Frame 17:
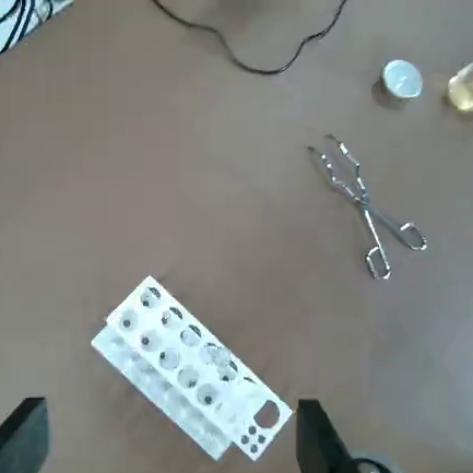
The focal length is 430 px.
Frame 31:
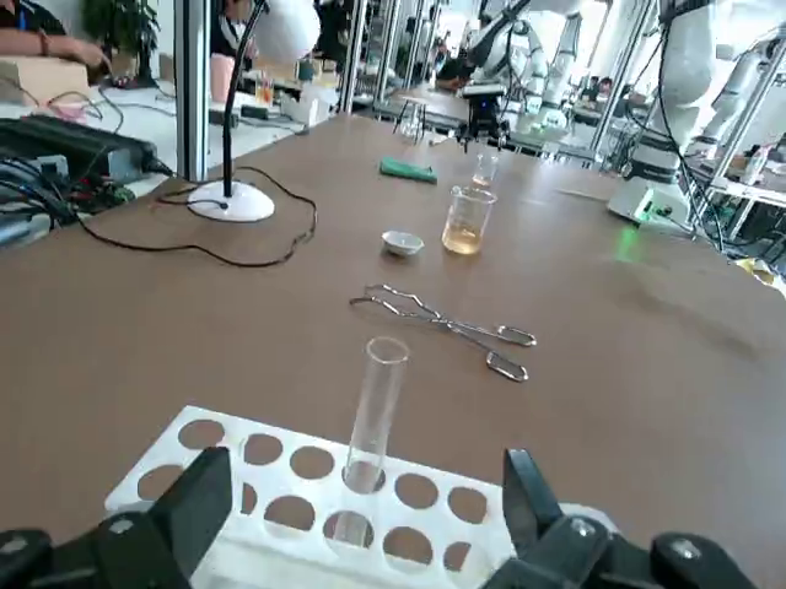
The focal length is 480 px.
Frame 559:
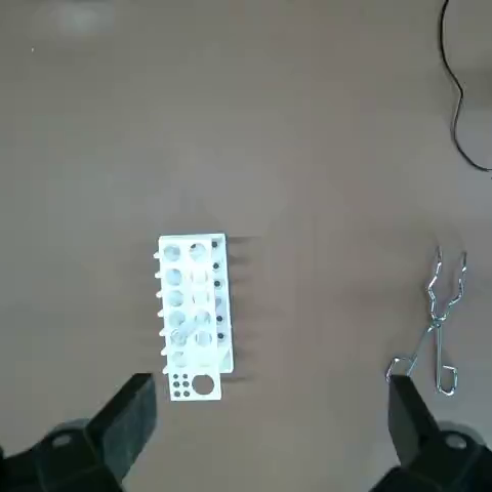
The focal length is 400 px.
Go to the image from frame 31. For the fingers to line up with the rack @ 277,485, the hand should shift 5.1 cm left.
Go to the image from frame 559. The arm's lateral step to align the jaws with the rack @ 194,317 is 13.3 cm left.
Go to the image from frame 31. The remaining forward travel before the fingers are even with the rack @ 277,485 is 7.0 cm.
